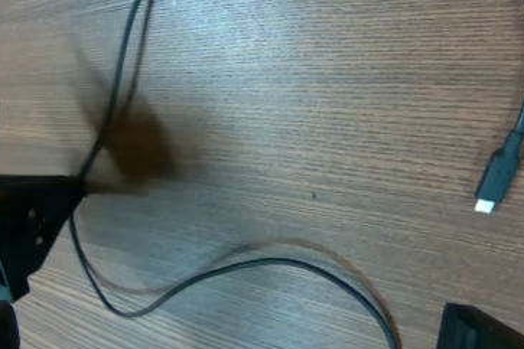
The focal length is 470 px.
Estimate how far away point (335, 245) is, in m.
0.269
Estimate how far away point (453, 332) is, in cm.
9.3
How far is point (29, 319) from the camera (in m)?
0.475
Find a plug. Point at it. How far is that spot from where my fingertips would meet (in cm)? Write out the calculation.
Where the fingertips would meet: pixel (235, 326), depth ≈ 9.5 cm
Plug: pixel (503, 168), depth ≈ 21.0 cm
Ahead = object depth - fingertip depth = 21.0 - 9.5 = 11.5 cm
Right of the fingertips ≈ 12.1 cm
Down from the fingertips ≈ -2.9 cm
Straight-line distance = √(ahead² + right² + down²) = √(11.5² + 12.1² + (-2.9)²) = 16.9 cm
